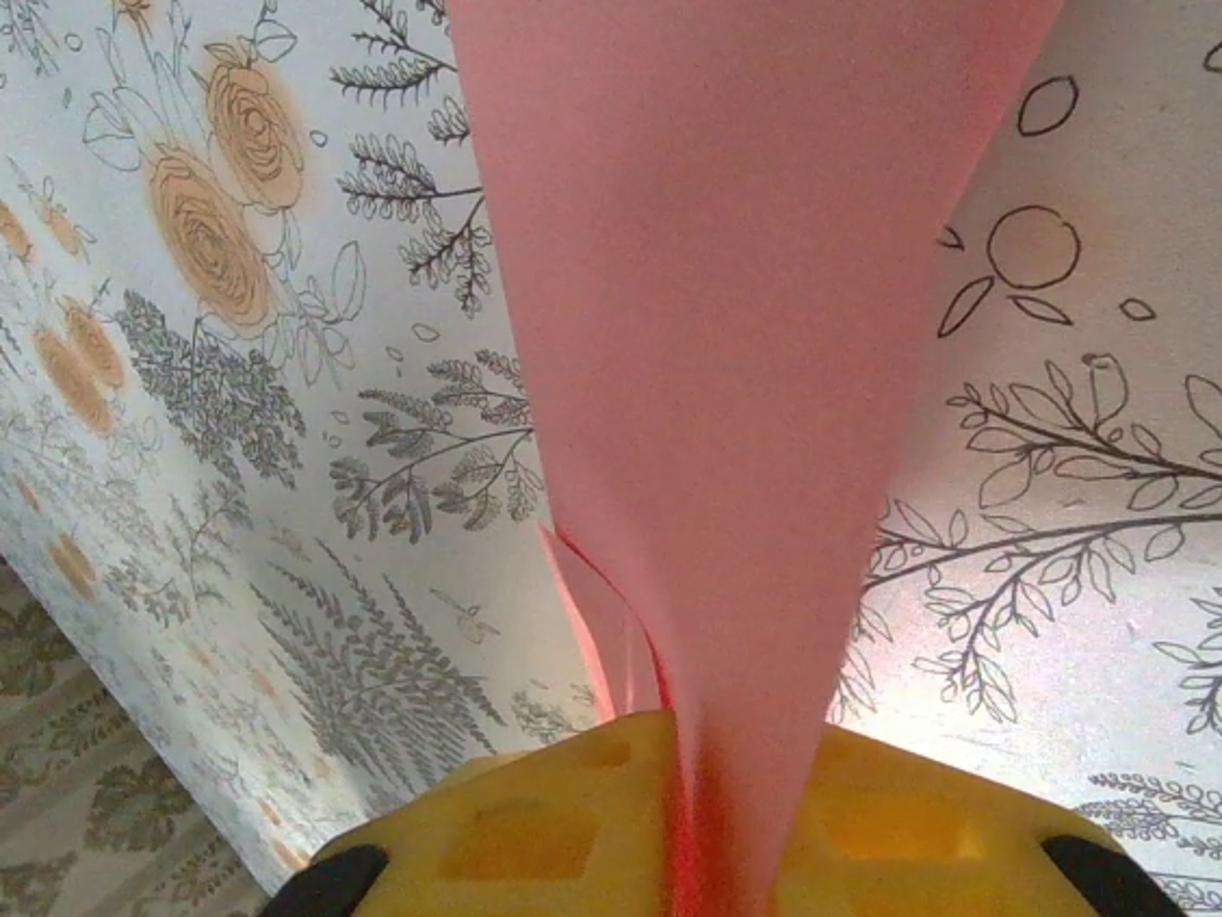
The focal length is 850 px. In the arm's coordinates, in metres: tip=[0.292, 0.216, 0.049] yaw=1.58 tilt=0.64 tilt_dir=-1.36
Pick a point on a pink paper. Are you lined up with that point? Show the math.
Pink paper: at (739, 107)
Spot straight below the gripper: (847, 581)
Error right in the image ≈ -0.019 m
Error up in the image ≈ 0.060 m
Image right, in the arm's axes = (cos(yaw), sin(yaw)) = (cos(1.58), sin(1.58)) = (-0.009, 1.000)
Image up, in the arm's axes = (-sin(yaw), cos(yaw)) = (-1.000, -0.009)
Move = error right · image right + error up · image up = -0.019 · (-0.009, 1.000) + 0.060 · (-1.000, -0.009) = (-0.060, -0.020) m
Target = tip + move = (0.292, 0.216) + (-0.060, -0.020) = (0.232, 0.196) m
Distance to move = √((-0.060)² + (-0.020)²) = 0.063 m
Lined up (within 0.02 m)? 0.063 ≥ 0.02, so no
